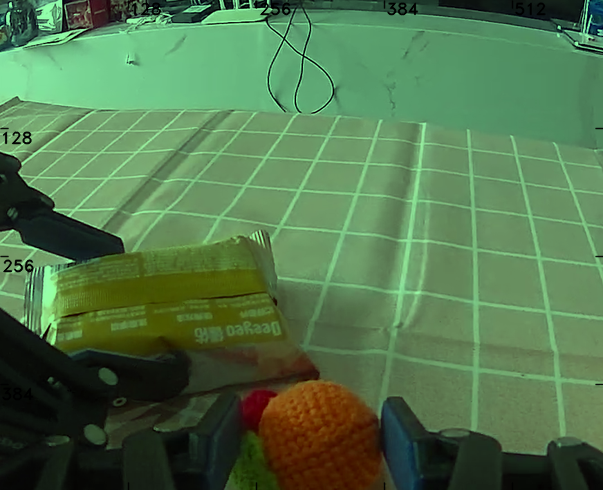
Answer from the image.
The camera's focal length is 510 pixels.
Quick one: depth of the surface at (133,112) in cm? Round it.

50

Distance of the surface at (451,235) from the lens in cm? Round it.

29

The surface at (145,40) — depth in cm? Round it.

146

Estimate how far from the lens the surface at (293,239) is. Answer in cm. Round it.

30

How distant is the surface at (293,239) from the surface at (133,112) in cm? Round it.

30

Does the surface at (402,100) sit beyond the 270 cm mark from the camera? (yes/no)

No

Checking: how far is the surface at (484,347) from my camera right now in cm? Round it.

22

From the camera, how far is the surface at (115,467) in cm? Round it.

8

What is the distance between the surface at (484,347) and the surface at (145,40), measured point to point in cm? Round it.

152

